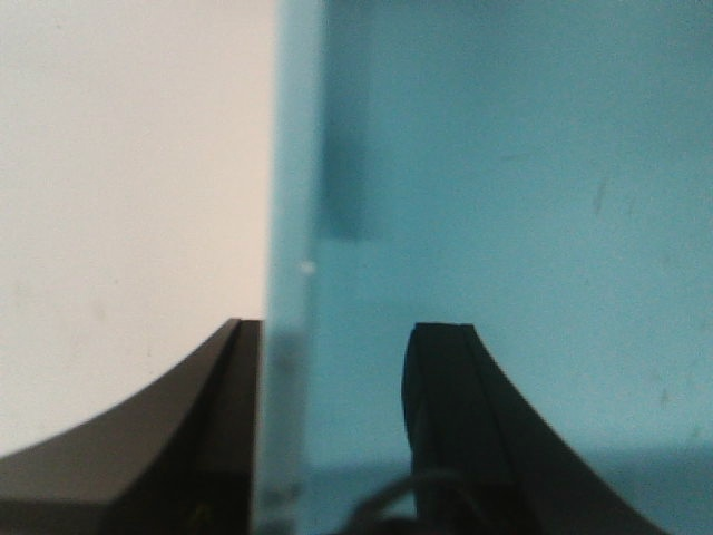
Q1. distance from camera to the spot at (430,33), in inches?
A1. About 7.1 inches

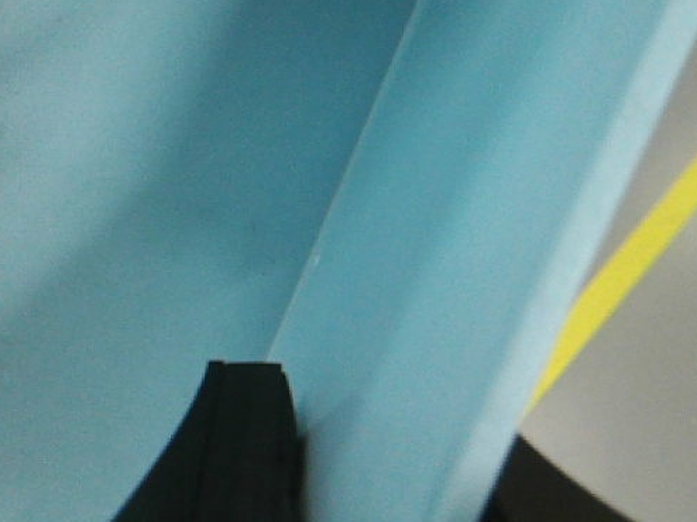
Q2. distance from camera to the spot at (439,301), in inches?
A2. About 3.9 inches

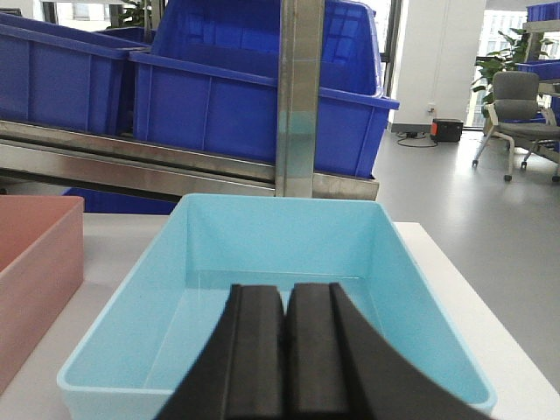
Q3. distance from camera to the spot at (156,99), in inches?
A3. About 30.5 inches

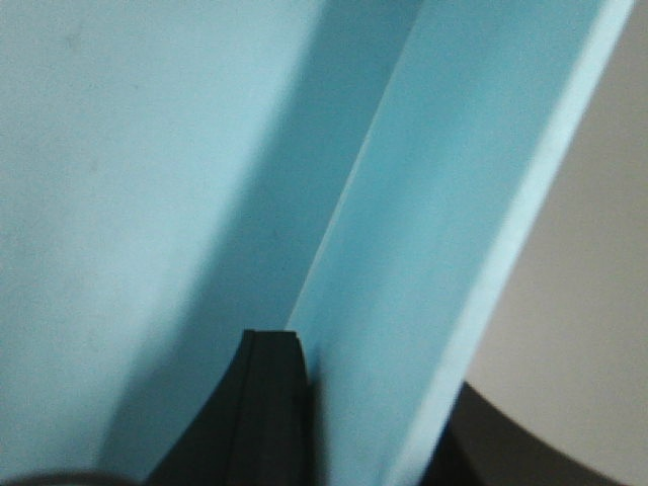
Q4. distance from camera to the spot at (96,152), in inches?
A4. About 7.1 inches

